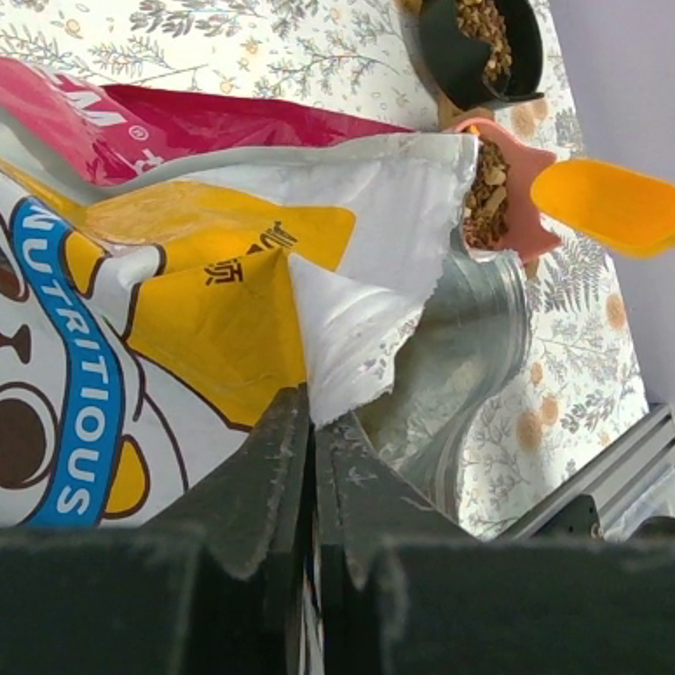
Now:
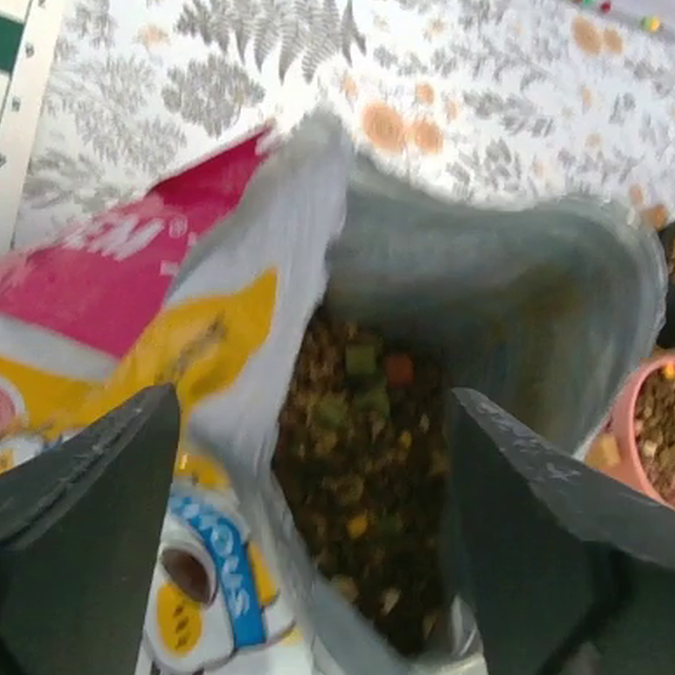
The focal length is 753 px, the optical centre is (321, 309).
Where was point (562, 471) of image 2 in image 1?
on the gripper
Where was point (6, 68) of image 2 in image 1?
out of view
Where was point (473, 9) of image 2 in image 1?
out of view
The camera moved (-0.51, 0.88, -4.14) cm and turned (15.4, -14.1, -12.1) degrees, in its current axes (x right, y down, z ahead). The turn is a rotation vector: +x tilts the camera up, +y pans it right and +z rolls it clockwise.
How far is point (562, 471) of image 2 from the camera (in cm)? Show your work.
In image 1: it moves with the camera, so can't triangulate
Depth by eye ≈ 10.0 cm
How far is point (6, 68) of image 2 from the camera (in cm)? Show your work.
In image 1: out of view, so can't triangulate
Depth by eye ≈ 43.7 cm
